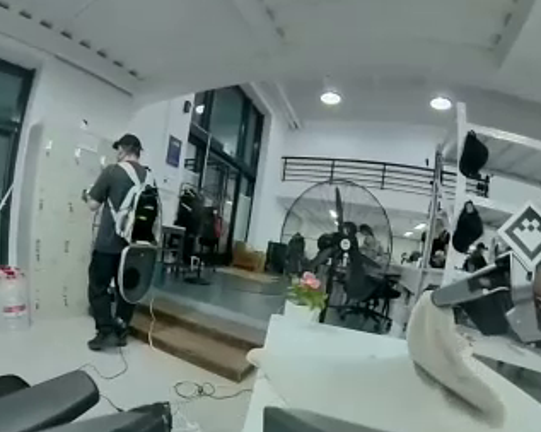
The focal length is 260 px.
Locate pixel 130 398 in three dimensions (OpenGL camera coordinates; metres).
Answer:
(-0.753, -0.986, -1.038)

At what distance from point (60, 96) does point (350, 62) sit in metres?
2.777

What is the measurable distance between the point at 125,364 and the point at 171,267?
254.2 cm

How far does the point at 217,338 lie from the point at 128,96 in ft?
10.164

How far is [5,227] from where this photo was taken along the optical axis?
180.5 centimetres

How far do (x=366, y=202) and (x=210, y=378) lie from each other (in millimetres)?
1566

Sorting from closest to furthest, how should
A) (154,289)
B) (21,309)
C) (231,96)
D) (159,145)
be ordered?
(21,309) < (154,289) < (159,145) < (231,96)

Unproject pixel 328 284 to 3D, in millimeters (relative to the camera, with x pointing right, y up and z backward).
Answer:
(386, -428, -1650)

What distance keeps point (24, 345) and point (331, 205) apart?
2.393m

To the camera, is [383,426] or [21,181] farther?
[21,181]

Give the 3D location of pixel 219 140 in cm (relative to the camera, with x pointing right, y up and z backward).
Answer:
(-105.3, 164.3, -560.3)

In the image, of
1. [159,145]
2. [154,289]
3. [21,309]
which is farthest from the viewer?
[159,145]

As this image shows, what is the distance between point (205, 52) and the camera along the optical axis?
100.10 inches

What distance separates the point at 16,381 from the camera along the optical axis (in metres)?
0.433

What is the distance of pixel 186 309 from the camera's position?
2.357 m

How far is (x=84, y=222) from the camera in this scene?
6.860 ft

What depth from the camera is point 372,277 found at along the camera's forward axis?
1646mm

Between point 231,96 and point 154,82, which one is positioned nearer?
point 154,82

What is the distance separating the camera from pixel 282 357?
465 mm

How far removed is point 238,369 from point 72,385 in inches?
60.54

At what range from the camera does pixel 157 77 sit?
115.78 inches

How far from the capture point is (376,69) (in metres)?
2.252

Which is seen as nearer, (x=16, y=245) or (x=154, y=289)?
(x=16, y=245)
